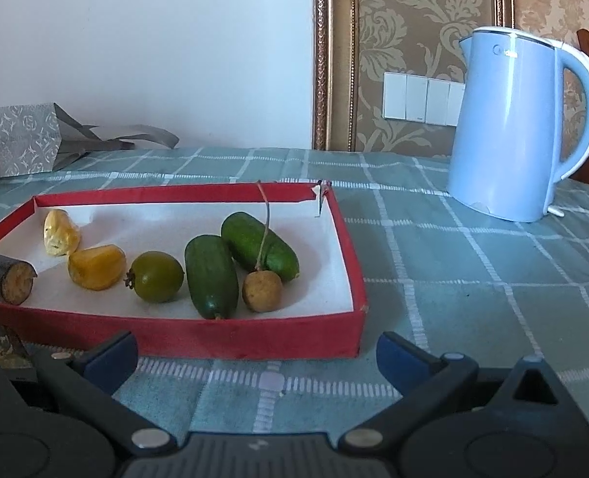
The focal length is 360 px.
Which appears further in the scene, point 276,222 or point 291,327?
point 276,222

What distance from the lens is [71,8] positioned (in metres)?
0.626

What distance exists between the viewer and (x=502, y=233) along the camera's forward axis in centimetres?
36.1

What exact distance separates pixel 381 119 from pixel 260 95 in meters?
0.261

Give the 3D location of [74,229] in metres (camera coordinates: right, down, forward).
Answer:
(-0.196, -0.009, 0.283)

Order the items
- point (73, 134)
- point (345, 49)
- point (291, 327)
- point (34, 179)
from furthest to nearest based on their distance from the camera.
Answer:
point (345, 49) > point (73, 134) > point (34, 179) > point (291, 327)

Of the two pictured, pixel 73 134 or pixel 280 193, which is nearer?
pixel 280 193

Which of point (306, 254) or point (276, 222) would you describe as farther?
point (276, 222)

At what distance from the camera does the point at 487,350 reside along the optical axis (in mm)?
205

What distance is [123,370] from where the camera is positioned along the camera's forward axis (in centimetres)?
10.1

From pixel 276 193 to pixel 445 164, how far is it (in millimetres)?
364

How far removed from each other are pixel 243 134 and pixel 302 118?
0.136m

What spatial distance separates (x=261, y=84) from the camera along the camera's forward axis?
28.55 inches

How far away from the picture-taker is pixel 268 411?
16.7 cm

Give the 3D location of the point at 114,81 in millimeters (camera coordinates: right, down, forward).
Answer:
(-413, -376, 719)

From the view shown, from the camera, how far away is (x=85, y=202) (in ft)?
1.090

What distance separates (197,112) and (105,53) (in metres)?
0.277

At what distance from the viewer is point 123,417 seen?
0.196 ft

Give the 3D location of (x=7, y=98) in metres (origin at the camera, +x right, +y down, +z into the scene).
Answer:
(-0.786, -0.405, 0.719)

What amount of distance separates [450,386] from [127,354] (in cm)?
9.5

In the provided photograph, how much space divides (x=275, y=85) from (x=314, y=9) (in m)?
0.200

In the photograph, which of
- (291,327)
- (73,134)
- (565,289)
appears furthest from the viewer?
(73,134)

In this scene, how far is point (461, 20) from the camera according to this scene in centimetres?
56.1
